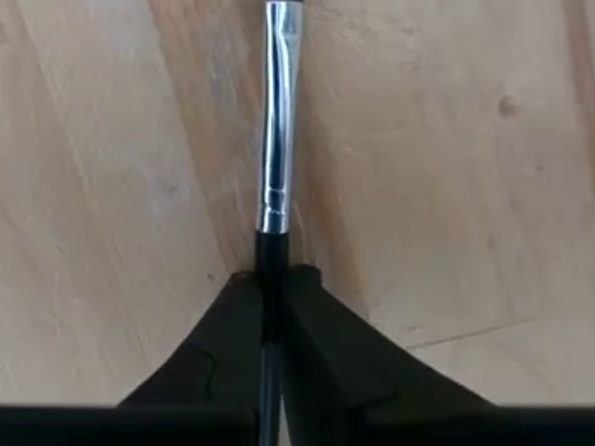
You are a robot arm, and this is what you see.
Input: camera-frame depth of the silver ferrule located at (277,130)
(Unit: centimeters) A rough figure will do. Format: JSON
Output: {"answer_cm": 9}
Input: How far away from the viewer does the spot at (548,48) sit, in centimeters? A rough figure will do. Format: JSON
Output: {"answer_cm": 10}
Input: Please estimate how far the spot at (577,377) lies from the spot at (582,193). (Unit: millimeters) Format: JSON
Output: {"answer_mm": 39}
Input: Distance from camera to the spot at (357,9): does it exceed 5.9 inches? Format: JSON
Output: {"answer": false}
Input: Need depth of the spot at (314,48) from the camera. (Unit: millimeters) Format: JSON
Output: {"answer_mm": 93}
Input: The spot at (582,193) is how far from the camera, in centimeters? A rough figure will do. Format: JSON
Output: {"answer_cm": 11}
